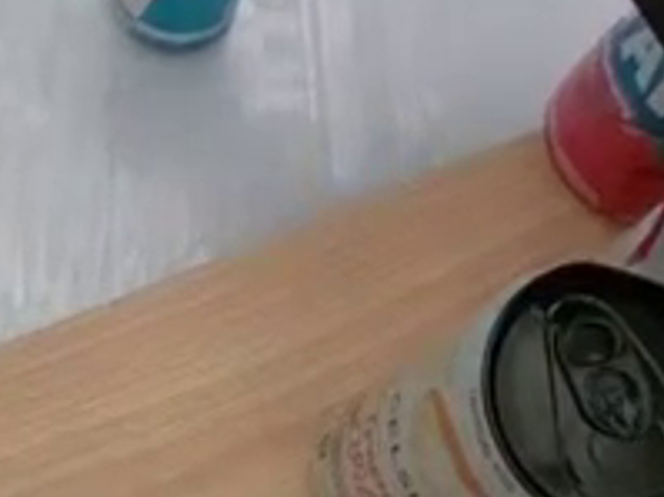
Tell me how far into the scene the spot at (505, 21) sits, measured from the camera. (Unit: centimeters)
About 49.0cm
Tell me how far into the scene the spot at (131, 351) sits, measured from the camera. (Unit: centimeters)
About 36.1cm
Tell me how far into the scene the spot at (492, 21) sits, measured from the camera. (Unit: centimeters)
About 48.9cm
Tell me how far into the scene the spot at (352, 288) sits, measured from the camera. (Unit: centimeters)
About 38.6cm
